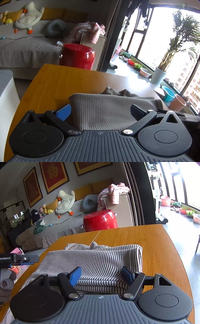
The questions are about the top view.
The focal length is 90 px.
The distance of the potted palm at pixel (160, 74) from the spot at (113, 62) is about 106.7 cm.
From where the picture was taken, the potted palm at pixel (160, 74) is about 164.2 cm away.
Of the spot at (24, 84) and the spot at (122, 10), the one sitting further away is the spot at (122, 10).
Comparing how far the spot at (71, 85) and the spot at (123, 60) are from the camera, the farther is the spot at (123, 60).
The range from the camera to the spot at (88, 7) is 121.2 cm.
